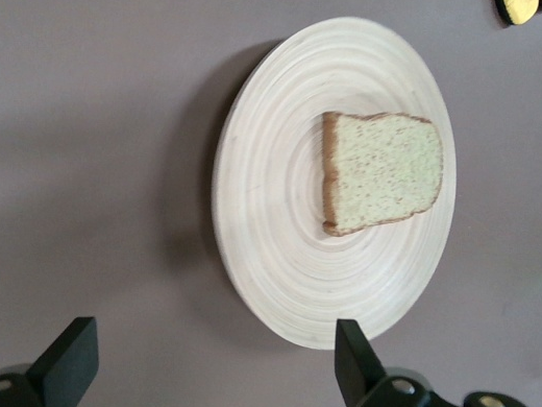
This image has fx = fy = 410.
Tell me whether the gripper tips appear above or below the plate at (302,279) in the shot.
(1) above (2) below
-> 2
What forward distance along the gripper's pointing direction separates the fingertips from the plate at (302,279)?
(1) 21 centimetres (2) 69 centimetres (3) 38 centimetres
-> 1
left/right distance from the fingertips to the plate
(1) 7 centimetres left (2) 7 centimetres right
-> 2
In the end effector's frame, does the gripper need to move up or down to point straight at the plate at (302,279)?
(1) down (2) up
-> 1
